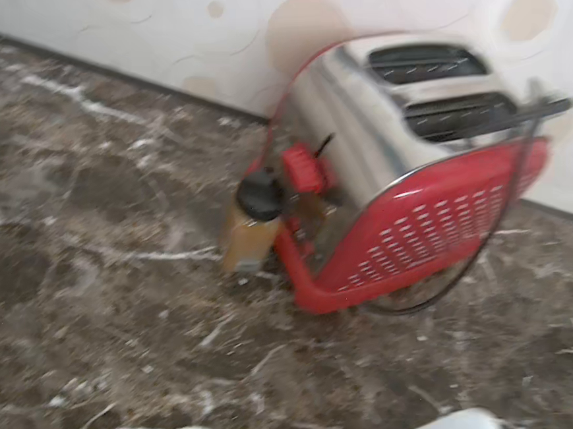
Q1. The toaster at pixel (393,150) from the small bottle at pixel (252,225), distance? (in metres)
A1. approx 0.134 m

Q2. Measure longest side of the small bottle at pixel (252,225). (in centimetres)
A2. Around 10.5 cm, longest side.

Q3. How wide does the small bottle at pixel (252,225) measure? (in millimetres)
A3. It measures about 48 mm.

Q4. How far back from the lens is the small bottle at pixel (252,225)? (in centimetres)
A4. It's about 38.8 cm away.

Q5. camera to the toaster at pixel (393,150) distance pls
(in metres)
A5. Maybe 0.345 m.

